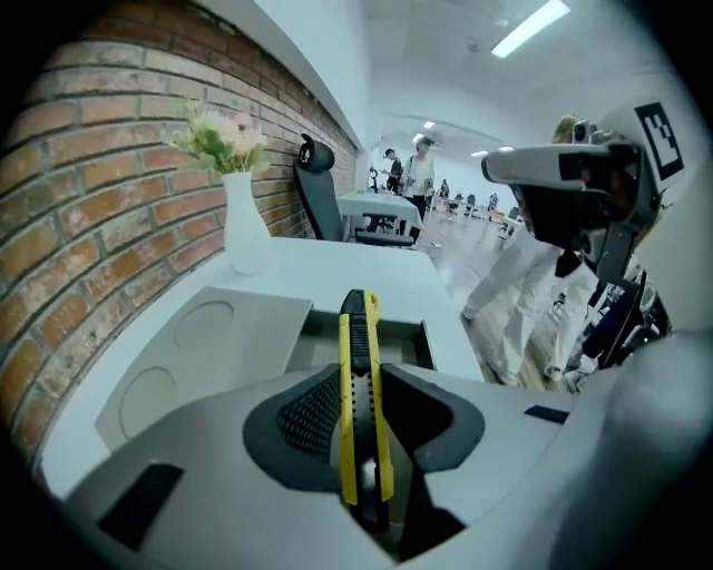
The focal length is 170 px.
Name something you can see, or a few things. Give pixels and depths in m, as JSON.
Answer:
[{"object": "yellow-and-black utility knife", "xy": [359, 369], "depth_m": 0.104}]

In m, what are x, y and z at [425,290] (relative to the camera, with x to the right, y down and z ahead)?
(0.134, 0.011, 0.324)

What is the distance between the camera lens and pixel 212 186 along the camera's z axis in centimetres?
32.2

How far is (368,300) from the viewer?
130 millimetres

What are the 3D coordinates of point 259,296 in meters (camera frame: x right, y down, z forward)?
(-0.126, 0.015, 0.196)

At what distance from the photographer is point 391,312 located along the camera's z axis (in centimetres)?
26.5

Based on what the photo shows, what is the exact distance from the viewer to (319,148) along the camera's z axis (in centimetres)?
63.3

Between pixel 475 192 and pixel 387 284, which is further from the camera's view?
pixel 475 192

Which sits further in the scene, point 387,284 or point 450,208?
point 450,208

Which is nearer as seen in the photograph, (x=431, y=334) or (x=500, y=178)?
(x=500, y=178)

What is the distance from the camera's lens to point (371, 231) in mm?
1159

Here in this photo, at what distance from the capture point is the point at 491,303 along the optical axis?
61.08 inches

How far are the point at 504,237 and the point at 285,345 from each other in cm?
516.0

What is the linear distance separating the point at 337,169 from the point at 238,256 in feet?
5.037

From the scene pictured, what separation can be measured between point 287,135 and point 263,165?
1.851 feet

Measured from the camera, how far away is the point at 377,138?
2170 mm

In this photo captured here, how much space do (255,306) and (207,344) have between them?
6.8 cm

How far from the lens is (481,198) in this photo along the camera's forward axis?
13.490 ft
